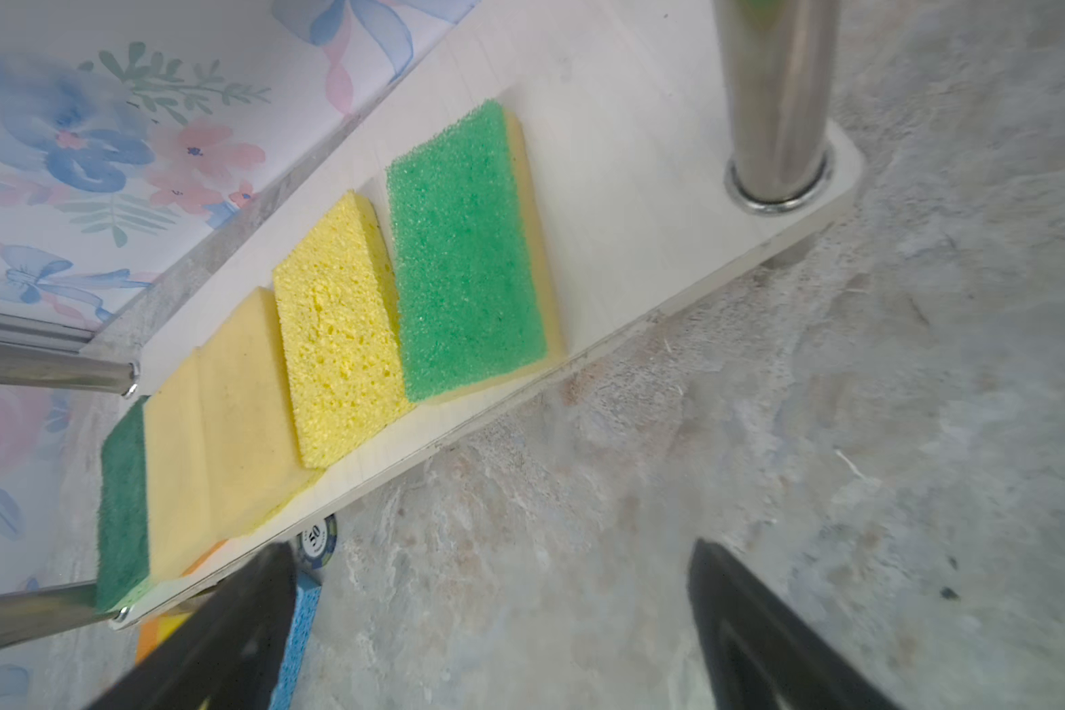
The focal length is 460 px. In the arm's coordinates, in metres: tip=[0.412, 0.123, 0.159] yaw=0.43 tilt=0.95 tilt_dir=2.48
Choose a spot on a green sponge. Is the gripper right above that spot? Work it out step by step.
Green sponge: pixel (467, 254)
Spot straight below the gripper: (659, 519)
Error right in the picture ≈ -0.048 m
Error up in the picture ≈ 0.104 m
Picture right, in the arm's axes = (cos(yaw), sin(yaw)) = (cos(0.43), sin(0.43)) = (0.909, 0.417)
Picture up, in the arm's axes = (-sin(yaw), cos(yaw)) = (-0.417, 0.909)
Move = error right * picture right + error up * picture up = -0.048 * (0.909, 0.417) + 0.104 * (-0.417, 0.909) = (-0.087, 0.075) m
New position = tip + move = (0.412, 0.123) + (-0.087, 0.075) = (0.325, 0.198) m
Distance to move = sqrt((-0.087)^2 + 0.075^2) = 0.115 m
Lined up (within 0.02 m)? 0.115 >= 0.02, so no
